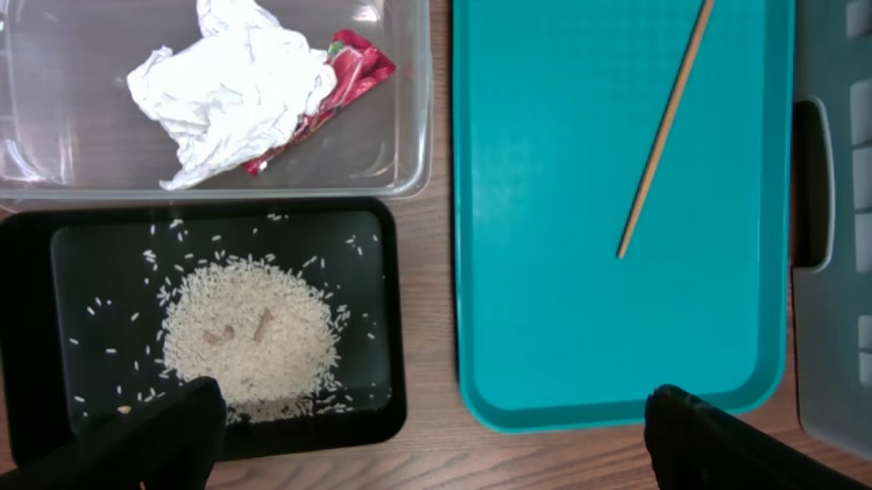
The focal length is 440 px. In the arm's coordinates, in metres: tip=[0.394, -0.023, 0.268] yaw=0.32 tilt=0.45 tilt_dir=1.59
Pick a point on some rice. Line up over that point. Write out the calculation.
Rice: pixel (267, 355)
Spot straight below the gripper: (389, 277)
Error right in the picture ≈ -0.096 m
Error up in the picture ≈ -0.064 m
Picture right, in the arm's axes = (cos(yaw), sin(yaw)) = (cos(0.32), sin(0.32)) = (0.949, 0.315)
Picture up, in the arm's axes = (-sin(yaw), cos(yaw)) = (-0.315, 0.949)
Move = error right · picture right + error up · picture up = -0.096 · (0.949, 0.315) + (-0.064) · (-0.315, 0.949) = (-0.071, -0.091) m
New position = tip + move = (0.394, -0.023) + (-0.071, -0.091) = (0.323, -0.114) m
Distance to move = √((-0.071)² + (-0.091)²) = 0.115 m
Lined up before the move (within 0.02 m)? 0.115 ≥ 0.02, so no
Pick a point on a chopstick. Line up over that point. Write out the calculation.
Chopstick: pixel (701, 26)
Spot straight below the gripper: (389, 277)
Error right in the picture ≈ 0.269 m
Error up in the picture ≈ 0.221 m
Picture right, in the arm's axes = (cos(yaw), sin(yaw)) = (cos(0.32), sin(0.32)) = (0.949, 0.315)
Picture up, in the arm's axes = (-sin(yaw), cos(yaw)) = (-0.315, 0.949)
Move = error right · picture right + error up · picture up = 0.269 · (0.949, 0.315) + 0.221 · (-0.315, 0.949) = (0.186, 0.294) m
New position = tip + move = (0.394, -0.023) + (0.186, 0.294) = (0.580, 0.271) m
Distance to move = √(0.186² + 0.294²) = 0.348 m
Lined up before the move (within 0.02 m)? 0.348 ≥ 0.02, so no
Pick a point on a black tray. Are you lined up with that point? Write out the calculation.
Black tray: pixel (96, 240)
Spot straight below the gripper: (389, 277)
Error right in the picture ≈ -0.221 m
Error up in the picture ≈ 0.028 m
Picture right, in the arm's axes = (cos(yaw), sin(yaw)) = (cos(0.32), sin(0.32)) = (0.949, 0.315)
Picture up, in the arm's axes = (-sin(yaw), cos(yaw)) = (-0.315, 0.949)
Move = error right · picture right + error up · picture up = -0.221 · (0.949, 0.315) + 0.028 · (-0.315, 0.949) = (-0.219, -0.043) m
New position = tip + move = (0.394, -0.023) + (-0.219, -0.043) = (0.175, -0.066) m
Distance to move = √((-0.219)² + (-0.043)²) = 0.223 m
Lined up (within 0.02 m)? 0.223 ≥ 0.02, so no
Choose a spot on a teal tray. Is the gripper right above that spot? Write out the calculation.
Teal tray: pixel (589, 327)
Spot straight below the gripper: (389, 277)
Error right in the picture ≈ 0.176 m
Error up in the picture ≈ -0.045 m
Picture right, in the arm's axes = (cos(yaw), sin(yaw)) = (cos(0.32), sin(0.32)) = (0.949, 0.315)
Picture up, in the arm's axes = (-sin(yaw), cos(yaw)) = (-0.315, 0.949)
Move = error right · picture right + error up · picture up = 0.176 · (0.949, 0.315) + (-0.045) · (-0.315, 0.949) = (0.181, 0.013) m
New position = tip + move = (0.394, -0.023) + (0.181, 0.013) = (0.575, -0.010) m
Distance to move = √(0.181² + 0.013²) = 0.181 m
Lined up (within 0.02 m)? 0.181 ≥ 0.02, so no
